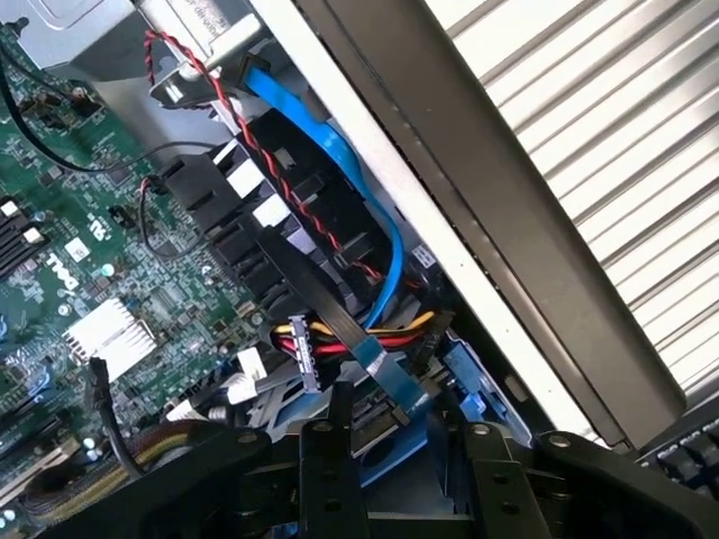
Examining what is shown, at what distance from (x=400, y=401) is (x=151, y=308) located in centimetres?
23.9

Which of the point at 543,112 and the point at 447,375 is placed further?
the point at 543,112

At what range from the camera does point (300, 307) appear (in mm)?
229

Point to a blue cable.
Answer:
[336,156]

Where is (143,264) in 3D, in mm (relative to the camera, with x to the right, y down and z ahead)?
(-146, -7, 298)

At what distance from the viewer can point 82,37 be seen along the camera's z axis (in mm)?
202

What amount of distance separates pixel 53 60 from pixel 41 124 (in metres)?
0.10

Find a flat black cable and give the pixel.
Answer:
(327,314)

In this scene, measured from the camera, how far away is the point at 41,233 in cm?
28.8

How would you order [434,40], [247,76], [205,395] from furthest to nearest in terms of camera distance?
[205,395] > [247,76] > [434,40]

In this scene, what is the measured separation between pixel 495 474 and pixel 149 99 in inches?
12.18

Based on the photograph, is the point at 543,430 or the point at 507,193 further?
the point at 543,430

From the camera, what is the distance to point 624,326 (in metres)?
0.16

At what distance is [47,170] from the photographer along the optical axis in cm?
28.7

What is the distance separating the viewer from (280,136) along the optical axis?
8.23 inches

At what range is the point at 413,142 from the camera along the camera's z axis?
0.15 metres

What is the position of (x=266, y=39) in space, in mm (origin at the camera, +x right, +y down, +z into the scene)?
(-36, -91, 171)

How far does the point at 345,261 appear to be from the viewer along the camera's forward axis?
21.0 cm

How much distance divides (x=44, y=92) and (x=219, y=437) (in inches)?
11.12

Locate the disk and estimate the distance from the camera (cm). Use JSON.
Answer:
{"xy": [393, 450], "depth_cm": 20.8}
